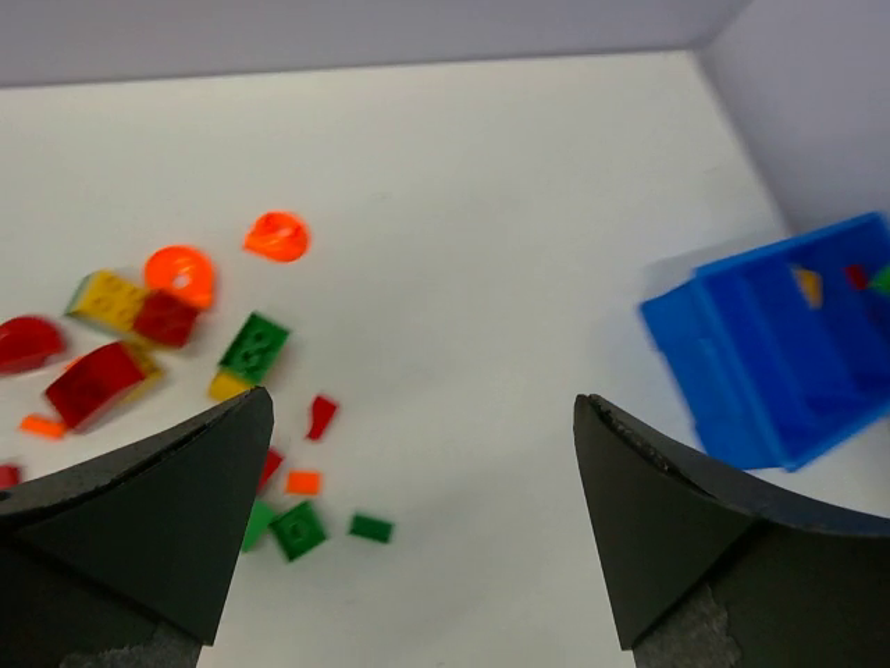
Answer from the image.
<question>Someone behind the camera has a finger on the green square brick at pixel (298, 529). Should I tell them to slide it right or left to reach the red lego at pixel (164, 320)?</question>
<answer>Left</answer>
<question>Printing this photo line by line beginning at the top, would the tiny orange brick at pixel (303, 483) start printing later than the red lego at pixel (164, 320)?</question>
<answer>Yes</answer>
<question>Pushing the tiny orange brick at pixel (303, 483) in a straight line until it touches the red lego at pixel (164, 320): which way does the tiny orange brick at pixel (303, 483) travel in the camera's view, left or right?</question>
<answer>Left</answer>
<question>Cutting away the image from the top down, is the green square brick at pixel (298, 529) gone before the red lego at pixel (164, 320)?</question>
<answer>No</answer>
